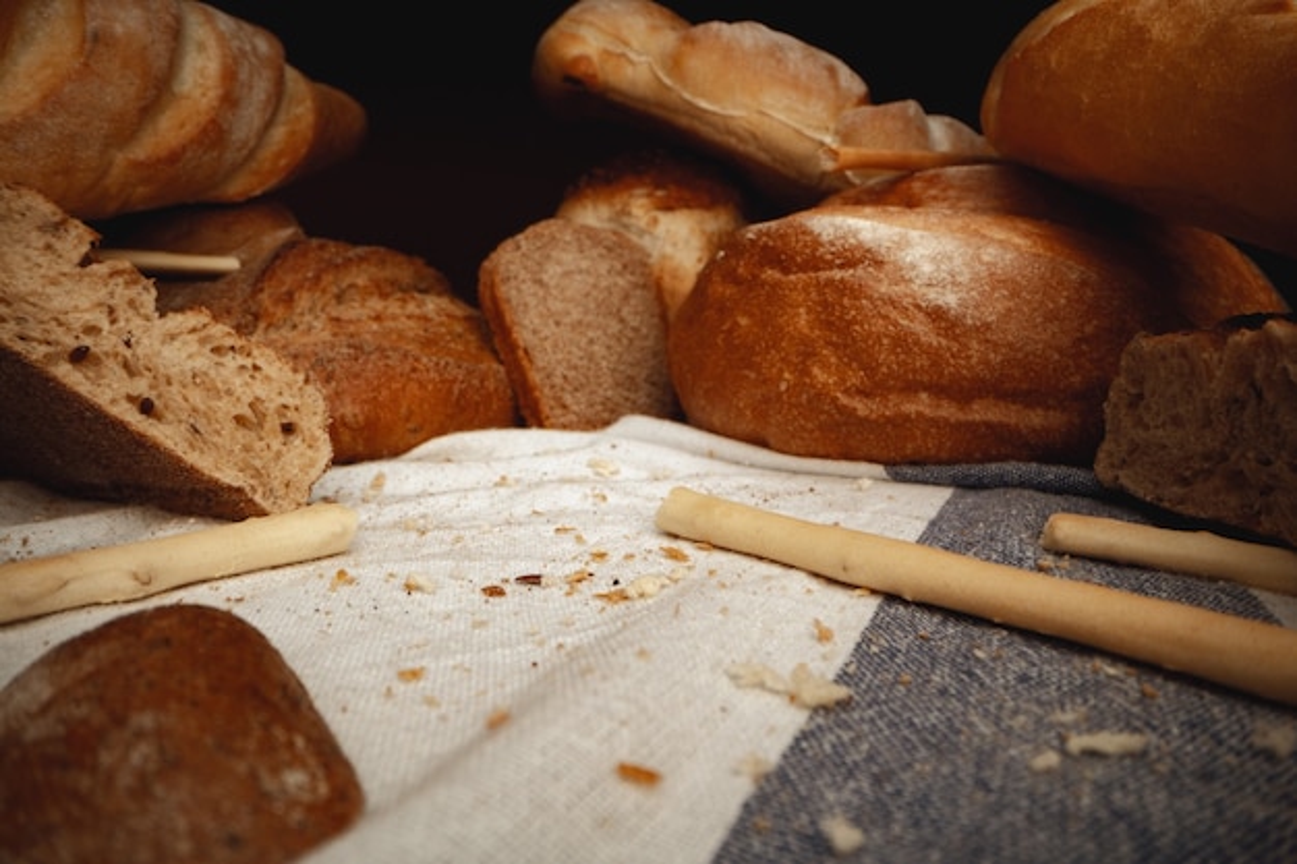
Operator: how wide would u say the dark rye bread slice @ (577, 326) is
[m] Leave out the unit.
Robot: 0.076
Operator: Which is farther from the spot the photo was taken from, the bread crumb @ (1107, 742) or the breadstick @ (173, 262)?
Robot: breadstick
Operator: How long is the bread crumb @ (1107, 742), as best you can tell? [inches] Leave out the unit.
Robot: 0.7
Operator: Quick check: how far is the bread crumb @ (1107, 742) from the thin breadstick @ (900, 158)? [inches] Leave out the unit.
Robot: 10.8
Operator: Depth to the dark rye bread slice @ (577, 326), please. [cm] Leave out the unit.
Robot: 45.0
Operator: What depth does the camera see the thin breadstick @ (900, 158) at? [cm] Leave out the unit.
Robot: 41.7
